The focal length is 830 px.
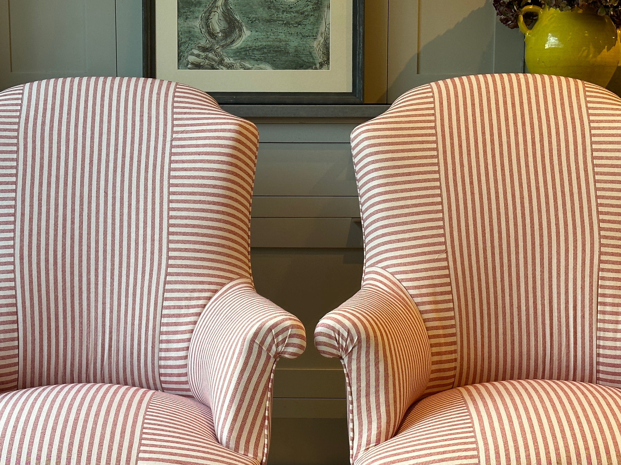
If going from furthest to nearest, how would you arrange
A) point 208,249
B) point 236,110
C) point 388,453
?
point 236,110
point 208,249
point 388,453

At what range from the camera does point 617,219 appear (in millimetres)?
1700

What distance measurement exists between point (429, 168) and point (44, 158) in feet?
2.59

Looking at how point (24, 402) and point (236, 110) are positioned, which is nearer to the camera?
point (24, 402)

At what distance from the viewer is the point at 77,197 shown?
1695mm

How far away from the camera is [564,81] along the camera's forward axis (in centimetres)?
178

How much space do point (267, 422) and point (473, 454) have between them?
342 mm

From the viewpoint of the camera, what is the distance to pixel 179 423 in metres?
1.38

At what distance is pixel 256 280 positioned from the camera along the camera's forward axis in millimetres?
2149

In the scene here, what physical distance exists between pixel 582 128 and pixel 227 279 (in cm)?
80

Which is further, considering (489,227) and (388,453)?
(489,227)

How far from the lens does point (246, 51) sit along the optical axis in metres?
2.24

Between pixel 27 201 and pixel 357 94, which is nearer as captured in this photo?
pixel 27 201

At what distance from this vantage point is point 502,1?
212cm

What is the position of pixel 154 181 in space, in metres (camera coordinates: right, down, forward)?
(-0.32, -0.10, 1.70)

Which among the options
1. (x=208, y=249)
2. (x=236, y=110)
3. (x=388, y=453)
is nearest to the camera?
(x=388, y=453)

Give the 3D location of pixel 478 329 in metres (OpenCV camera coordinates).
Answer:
(0.34, 0.20, 1.68)

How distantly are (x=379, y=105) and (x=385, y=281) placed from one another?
58cm

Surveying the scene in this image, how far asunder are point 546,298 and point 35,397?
39.6 inches

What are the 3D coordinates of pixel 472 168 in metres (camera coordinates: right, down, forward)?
(0.33, -0.13, 1.72)

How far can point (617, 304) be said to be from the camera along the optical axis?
1.67 meters

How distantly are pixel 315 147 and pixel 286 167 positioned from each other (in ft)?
0.29

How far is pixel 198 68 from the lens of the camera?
2.24 metres
